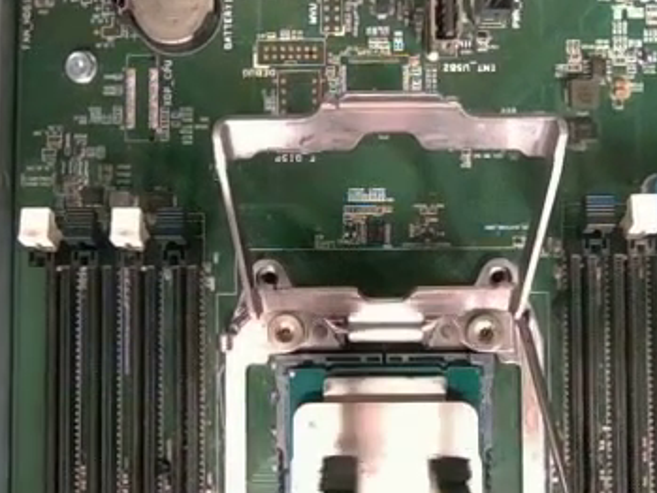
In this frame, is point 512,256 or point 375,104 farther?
point 512,256

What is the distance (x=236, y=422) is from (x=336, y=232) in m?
0.051

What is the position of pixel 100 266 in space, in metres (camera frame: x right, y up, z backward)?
(-0.053, -0.004, -0.178)

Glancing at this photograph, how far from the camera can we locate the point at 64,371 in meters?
0.182

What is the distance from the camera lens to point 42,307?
0.600ft

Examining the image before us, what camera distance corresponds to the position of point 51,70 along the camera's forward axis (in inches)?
7.25

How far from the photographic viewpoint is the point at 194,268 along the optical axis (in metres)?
0.180

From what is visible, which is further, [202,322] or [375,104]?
[202,322]

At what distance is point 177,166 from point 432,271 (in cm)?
6.7

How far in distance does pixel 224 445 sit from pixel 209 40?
98mm

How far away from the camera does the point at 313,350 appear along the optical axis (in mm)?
178

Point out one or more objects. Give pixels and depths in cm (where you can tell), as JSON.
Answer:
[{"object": "coin battery", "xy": [176, 6], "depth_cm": 17.6}, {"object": "cpu cover", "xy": [384, 128]}]

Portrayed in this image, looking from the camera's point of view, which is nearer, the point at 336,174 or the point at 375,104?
the point at 375,104

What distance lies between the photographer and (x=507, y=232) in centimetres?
17.9

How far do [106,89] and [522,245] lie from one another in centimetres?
10.8

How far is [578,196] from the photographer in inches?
7.03

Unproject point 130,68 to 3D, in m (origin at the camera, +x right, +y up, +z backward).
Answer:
(-0.049, 0.044, -0.183)

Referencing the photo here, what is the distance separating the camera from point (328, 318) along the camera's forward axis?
176 millimetres
